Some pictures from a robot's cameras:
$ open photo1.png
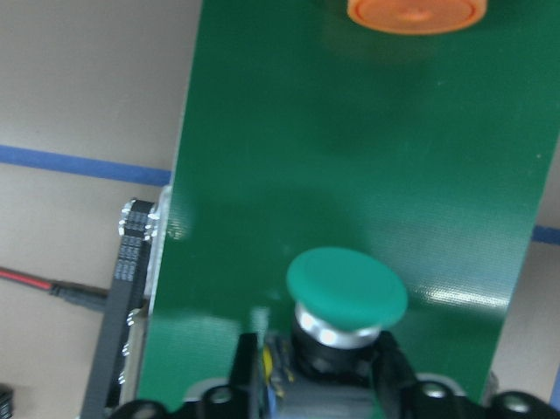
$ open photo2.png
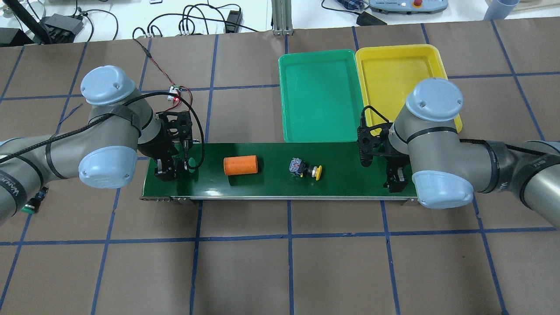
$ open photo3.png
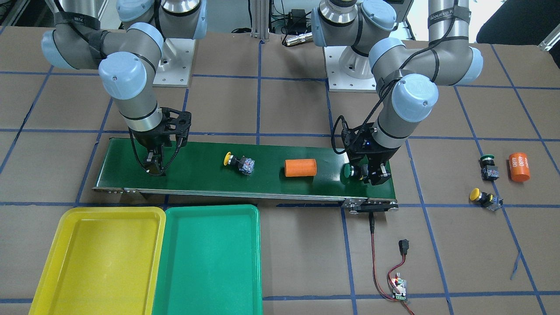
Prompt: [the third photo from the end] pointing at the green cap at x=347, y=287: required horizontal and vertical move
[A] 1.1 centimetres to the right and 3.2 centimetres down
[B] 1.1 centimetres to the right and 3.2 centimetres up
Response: B

